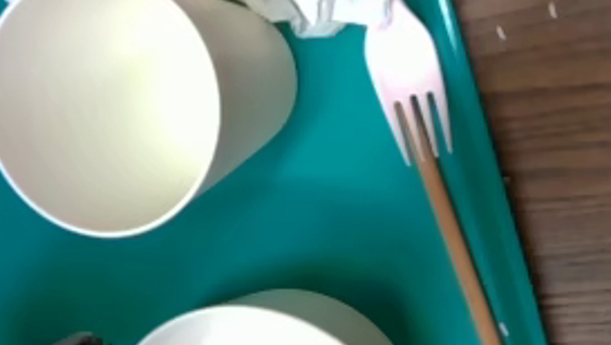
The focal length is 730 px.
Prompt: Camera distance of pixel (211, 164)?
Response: 211mm

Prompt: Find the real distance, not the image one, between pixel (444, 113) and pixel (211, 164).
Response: 90mm

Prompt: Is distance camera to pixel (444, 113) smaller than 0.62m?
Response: Yes

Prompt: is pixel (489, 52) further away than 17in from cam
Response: No

